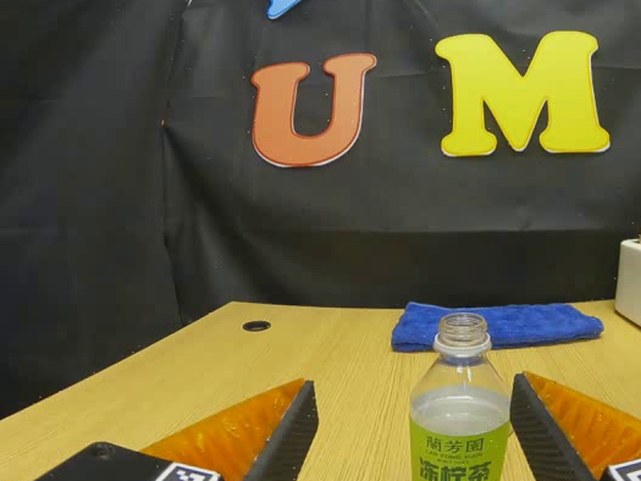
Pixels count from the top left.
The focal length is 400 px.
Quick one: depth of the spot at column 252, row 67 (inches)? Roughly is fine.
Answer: 27 in.
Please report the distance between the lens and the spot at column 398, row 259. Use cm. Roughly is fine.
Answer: 61 cm.
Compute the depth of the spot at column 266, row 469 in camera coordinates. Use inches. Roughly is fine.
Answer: 4 in.
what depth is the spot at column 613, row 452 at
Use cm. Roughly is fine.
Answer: 7 cm.
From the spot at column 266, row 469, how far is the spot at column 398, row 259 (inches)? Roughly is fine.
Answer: 21 in.
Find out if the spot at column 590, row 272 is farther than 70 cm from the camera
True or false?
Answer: False.
